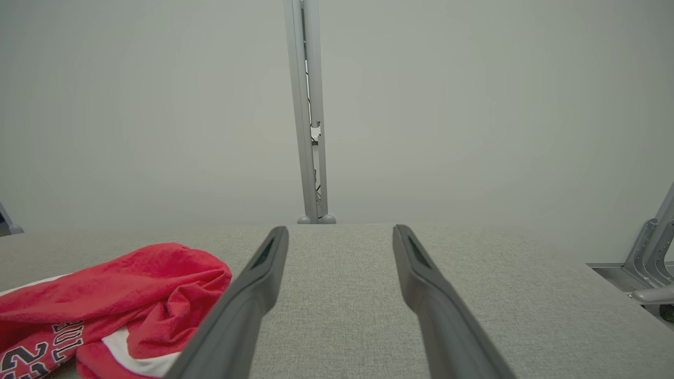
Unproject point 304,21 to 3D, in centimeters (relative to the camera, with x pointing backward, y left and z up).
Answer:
(-57.1, 7.1, 42.3)

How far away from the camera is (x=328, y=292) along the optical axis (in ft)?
0.937

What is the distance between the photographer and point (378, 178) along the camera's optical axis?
2.344 feet

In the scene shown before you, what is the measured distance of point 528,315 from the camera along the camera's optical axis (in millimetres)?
257

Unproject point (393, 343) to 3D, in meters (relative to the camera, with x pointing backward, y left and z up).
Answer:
(-0.228, -0.050, -0.117)

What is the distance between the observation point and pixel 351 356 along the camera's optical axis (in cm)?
21.6

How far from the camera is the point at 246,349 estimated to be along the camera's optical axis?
0.215ft

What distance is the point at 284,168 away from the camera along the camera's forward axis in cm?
70.6

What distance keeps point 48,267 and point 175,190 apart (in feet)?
1.401

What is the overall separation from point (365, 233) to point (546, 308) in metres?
0.241

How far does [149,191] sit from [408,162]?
742 mm

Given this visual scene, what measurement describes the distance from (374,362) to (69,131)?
95.0 centimetres

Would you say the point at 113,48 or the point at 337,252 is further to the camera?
the point at 113,48

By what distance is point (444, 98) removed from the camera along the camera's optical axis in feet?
2.023

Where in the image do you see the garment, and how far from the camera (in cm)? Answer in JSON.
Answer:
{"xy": [121, 295], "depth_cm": 21.3}

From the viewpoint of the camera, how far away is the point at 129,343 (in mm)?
173

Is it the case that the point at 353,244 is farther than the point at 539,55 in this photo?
No

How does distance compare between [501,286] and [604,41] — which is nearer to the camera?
[501,286]
